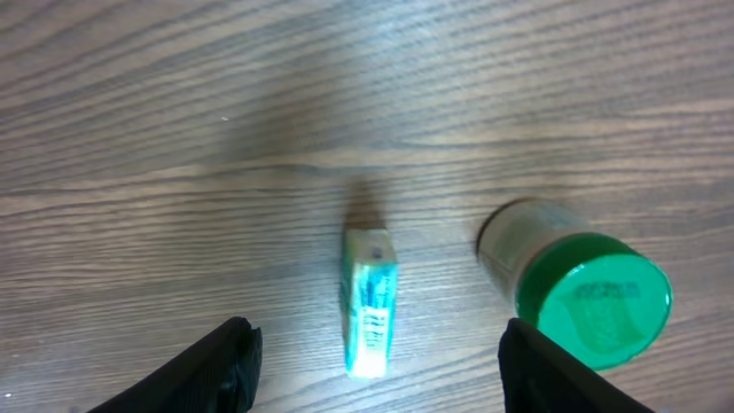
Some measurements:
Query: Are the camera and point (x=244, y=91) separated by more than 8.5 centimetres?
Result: Yes
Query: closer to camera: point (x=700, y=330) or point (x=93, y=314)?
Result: Point (x=93, y=314)
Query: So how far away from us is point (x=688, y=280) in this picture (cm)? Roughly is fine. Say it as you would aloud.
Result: Twenty-seven centimetres
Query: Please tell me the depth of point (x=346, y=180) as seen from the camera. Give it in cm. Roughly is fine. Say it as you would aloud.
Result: Twenty-three centimetres
